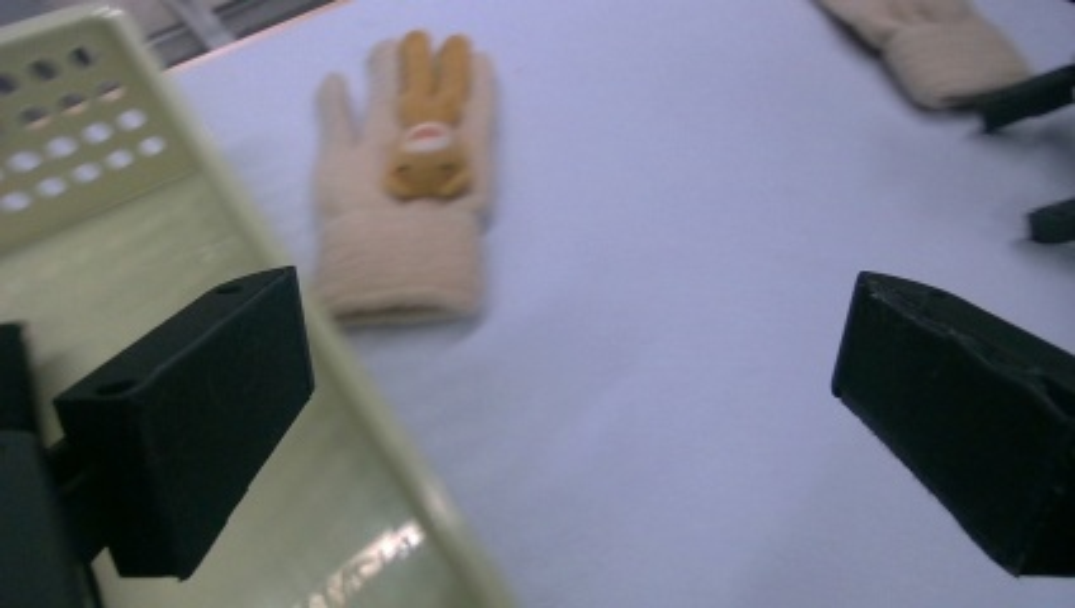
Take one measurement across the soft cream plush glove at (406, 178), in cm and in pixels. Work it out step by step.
True span ≈ 8.6 cm
Opposite edges: (315, 176), (490, 181)
Span in the image = √((490 - 315)² + (181 - 176)²) = 175 px
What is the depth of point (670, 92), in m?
0.331
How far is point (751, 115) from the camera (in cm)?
32.2
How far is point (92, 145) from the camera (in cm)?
24.9
